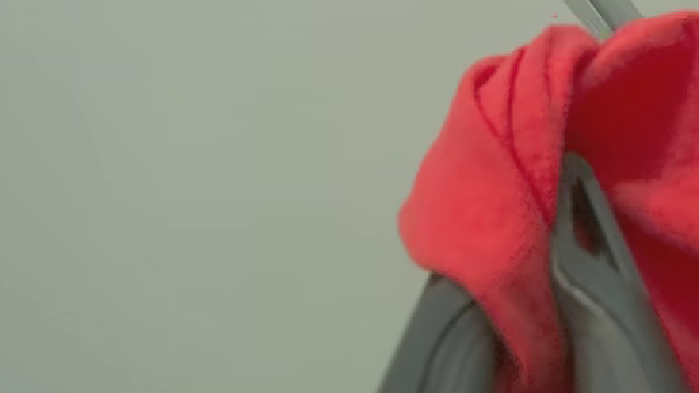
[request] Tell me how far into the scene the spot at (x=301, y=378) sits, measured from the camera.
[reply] 54.5 cm
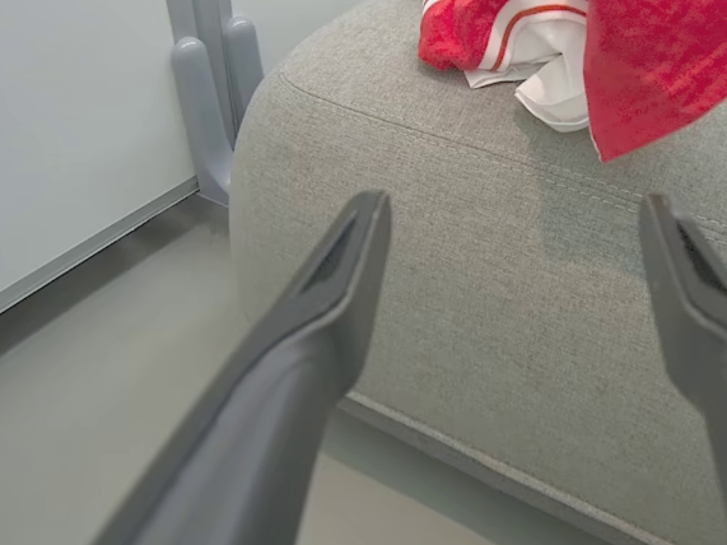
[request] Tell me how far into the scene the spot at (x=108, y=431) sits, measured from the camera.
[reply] 60.0 cm
